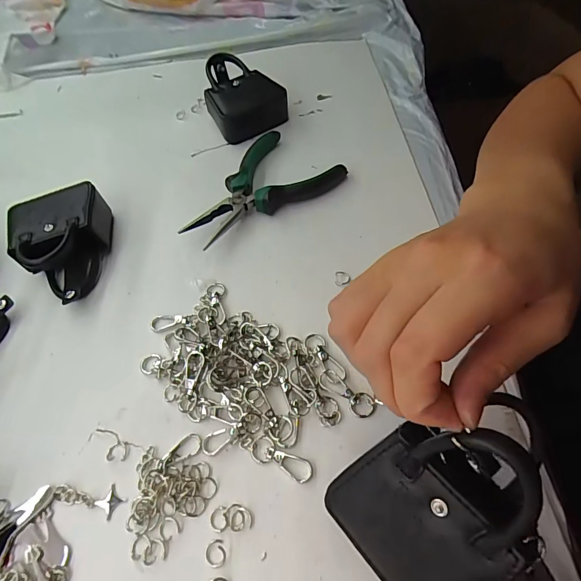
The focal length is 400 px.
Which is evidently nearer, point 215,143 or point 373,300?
point 373,300

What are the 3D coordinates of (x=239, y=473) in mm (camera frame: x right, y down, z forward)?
(-31, 109, 238)

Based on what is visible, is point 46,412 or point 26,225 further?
point 26,225

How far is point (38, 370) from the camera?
0.287 m

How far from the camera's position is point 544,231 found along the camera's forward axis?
0.538 feet

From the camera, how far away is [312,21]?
56.1cm

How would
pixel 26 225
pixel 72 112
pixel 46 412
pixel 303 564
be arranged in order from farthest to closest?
pixel 72 112
pixel 26 225
pixel 46 412
pixel 303 564

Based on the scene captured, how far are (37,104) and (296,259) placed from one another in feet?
1.409

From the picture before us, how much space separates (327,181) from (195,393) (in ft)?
0.713

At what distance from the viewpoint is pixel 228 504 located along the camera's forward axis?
0.228 m

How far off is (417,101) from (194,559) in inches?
18.12

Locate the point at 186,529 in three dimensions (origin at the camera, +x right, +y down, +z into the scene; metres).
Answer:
(-0.058, 0.134, 0.223)

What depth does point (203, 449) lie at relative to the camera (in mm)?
246

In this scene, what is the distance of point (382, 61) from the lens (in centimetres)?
49.8

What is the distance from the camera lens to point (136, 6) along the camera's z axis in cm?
63.1

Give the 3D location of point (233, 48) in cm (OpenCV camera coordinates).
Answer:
(-7.9, -33.5, 54.8)

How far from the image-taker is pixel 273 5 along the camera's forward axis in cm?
58.7

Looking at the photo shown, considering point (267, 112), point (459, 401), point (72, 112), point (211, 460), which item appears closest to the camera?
point (459, 401)

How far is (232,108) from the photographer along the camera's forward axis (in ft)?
1.311

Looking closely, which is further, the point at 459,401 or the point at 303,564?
the point at 303,564

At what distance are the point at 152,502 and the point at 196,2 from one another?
26.09 inches

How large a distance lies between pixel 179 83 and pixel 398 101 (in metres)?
0.272

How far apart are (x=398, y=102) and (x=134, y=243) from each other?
1.055 feet
